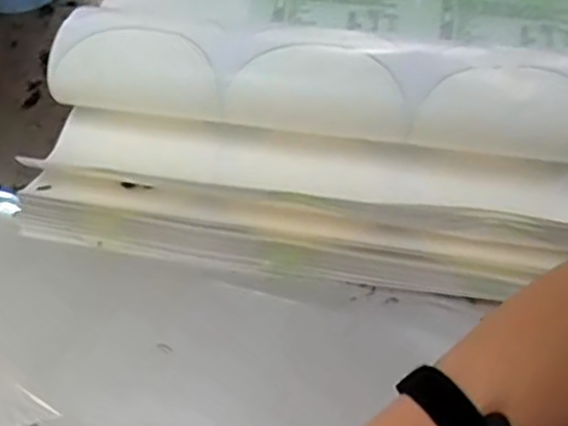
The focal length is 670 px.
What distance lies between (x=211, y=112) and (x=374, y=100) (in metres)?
0.14

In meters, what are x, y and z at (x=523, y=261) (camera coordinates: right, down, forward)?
(0.185, 0.038, 0.532)

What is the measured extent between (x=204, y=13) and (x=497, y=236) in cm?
32.7

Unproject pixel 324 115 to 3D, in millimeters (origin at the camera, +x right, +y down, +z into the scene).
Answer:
(34, -85, 586)

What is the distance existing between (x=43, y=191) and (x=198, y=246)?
0.15 metres

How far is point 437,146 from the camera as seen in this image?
585mm

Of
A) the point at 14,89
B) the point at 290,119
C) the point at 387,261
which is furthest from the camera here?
the point at 14,89

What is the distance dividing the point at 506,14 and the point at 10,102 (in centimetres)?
50.3

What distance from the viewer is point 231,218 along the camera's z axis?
554mm

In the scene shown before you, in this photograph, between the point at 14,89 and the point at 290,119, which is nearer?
the point at 290,119

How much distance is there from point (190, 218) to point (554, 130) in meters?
0.30

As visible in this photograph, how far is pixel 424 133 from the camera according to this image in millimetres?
577

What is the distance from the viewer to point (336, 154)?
0.61 m

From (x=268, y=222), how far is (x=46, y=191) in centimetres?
20.1

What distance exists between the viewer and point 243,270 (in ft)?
1.80

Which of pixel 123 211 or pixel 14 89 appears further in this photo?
pixel 14 89

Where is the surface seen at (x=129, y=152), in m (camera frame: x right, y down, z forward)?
(-0.148, -0.058, 0.634)

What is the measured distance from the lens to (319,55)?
0.57 m

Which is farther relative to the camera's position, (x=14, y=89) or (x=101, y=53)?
(x=14, y=89)

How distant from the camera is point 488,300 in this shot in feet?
1.74

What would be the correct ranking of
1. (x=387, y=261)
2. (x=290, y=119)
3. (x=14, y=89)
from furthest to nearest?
(x=14, y=89) > (x=290, y=119) > (x=387, y=261)

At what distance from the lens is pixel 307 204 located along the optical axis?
21.34 inches

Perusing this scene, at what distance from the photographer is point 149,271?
0.56m
